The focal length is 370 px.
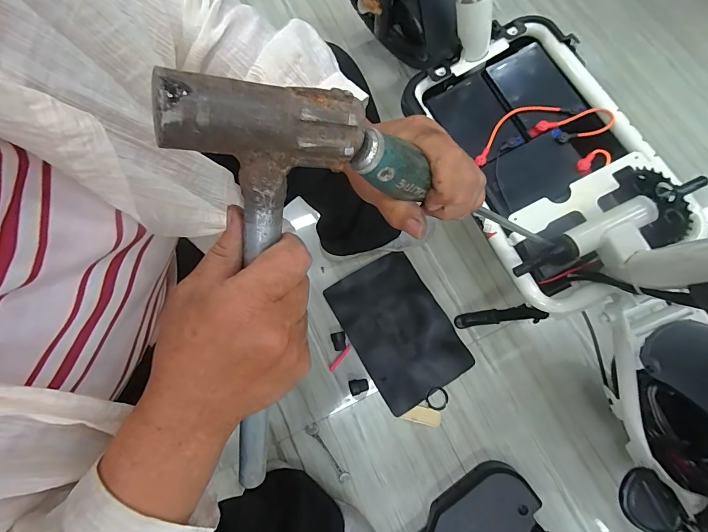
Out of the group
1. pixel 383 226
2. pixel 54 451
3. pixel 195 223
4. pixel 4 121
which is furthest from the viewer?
pixel 383 226

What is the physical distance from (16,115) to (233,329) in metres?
0.133

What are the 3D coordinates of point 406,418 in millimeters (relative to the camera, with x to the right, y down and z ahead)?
(102, 295, 715)

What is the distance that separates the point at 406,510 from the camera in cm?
67.2

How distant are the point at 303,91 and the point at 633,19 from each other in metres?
1.297

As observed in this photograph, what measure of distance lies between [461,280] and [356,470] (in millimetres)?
434

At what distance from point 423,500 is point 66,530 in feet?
2.077

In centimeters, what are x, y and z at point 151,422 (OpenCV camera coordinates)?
(-10.8, 8.3, 19.6)

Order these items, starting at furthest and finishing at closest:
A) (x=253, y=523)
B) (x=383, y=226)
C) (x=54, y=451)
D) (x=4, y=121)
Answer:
1. (x=383, y=226)
2. (x=253, y=523)
3. (x=54, y=451)
4. (x=4, y=121)

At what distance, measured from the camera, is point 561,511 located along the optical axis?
2.197 ft

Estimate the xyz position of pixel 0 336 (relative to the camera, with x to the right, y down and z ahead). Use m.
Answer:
(-0.185, 0.037, 0.193)

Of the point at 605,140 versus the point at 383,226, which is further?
the point at 383,226

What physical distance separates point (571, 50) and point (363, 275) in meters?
0.536

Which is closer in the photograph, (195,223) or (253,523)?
(195,223)

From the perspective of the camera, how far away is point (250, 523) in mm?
437

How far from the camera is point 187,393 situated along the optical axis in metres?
0.194

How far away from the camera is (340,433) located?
0.714m

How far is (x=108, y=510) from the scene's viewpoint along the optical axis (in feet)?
0.624

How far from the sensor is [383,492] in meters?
0.681

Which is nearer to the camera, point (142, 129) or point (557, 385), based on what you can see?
point (142, 129)

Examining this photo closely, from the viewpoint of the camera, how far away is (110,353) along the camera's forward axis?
0.851ft

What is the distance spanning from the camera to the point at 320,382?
0.743m

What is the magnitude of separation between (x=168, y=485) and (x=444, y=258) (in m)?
0.696
